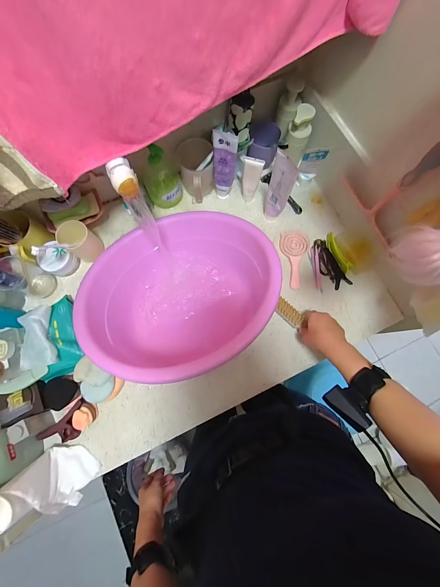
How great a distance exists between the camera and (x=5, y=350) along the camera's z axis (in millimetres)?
501

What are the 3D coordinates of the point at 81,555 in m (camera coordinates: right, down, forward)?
(-0.692, 1.306, 1.251)

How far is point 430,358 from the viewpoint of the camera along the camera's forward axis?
135.3cm

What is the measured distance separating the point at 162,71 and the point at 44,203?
0.374 metres

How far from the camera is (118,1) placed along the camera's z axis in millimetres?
241

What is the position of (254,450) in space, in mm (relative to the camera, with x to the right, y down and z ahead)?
(48, 221, 354)

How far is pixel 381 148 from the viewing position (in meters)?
0.476

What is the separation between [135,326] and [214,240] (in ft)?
0.967

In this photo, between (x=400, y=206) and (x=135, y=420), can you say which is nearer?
(x=400, y=206)

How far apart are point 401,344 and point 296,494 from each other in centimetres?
147.5

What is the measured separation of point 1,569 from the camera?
1.171 m

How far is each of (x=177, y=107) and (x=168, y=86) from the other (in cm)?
3.5

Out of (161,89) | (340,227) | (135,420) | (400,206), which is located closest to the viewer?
(161,89)

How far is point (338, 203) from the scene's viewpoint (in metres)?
0.626

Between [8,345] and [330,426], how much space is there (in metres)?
0.630

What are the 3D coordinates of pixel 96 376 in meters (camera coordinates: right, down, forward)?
(-0.249, 0.167, 0.507)

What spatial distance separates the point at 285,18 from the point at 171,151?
0.323 metres

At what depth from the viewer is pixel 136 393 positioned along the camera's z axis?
548 mm

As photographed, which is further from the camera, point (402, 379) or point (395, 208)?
point (402, 379)

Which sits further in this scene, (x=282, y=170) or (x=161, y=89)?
(x=282, y=170)

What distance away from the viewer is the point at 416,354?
4.592 feet

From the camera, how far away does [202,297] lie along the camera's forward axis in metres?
0.661

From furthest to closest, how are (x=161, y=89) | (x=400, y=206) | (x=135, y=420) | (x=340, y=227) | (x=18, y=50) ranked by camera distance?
(x=340, y=227)
(x=135, y=420)
(x=400, y=206)
(x=161, y=89)
(x=18, y=50)
